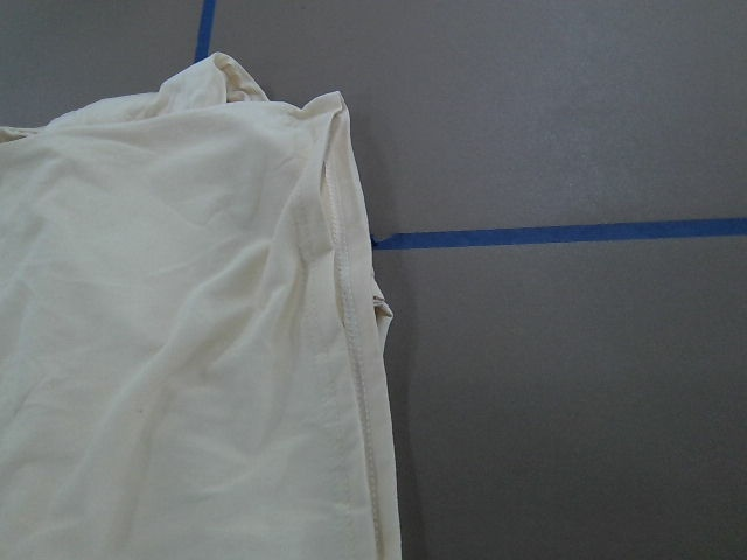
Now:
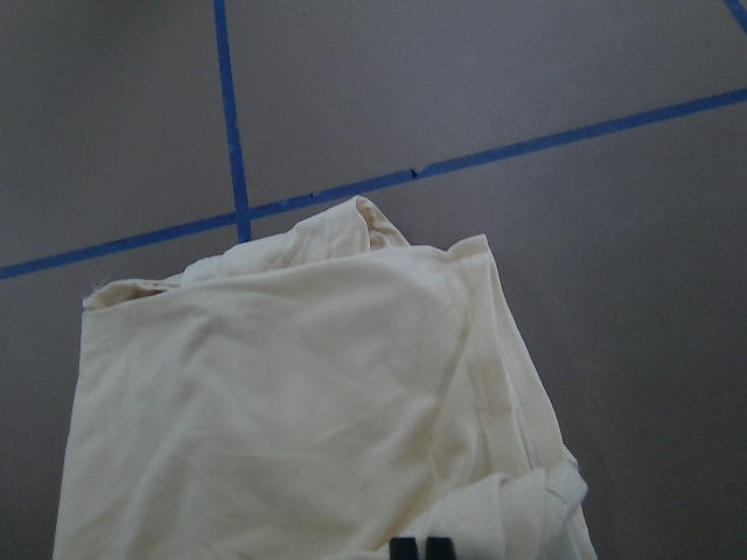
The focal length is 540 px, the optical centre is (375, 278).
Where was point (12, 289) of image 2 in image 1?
out of view
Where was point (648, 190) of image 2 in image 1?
[651, 329]
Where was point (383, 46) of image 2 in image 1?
[382, 63]
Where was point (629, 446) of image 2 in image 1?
out of view
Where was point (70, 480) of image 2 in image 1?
out of view
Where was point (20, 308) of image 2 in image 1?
out of view
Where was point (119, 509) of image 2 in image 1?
out of view
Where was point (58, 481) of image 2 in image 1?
out of view
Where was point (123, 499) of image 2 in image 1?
out of view
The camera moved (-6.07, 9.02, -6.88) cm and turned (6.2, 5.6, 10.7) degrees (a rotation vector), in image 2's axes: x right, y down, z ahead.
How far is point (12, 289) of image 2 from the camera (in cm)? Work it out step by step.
In image 1: out of view, so can't triangulate
Depth ≈ 39.1 cm
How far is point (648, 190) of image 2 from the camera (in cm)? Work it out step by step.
In image 1: (651, 329)
Lens distortion: small
With the camera's turn undone = (651, 329) rotated by (-6.2, -5.6, -10.7) degrees = (600, 339)
Disparity in y = 339 − 190 = 149 px
Pixels from centre = 339 − 278 = 61 px
Depth = (focal length × move down − pixels from centre × move ahead) / disparity = (540 × 9.02 − 61 × (-6.88)) / 149 = (4870.8 − (-419.68)) / 149 = 5290.48 / 149 = 35.5 cm
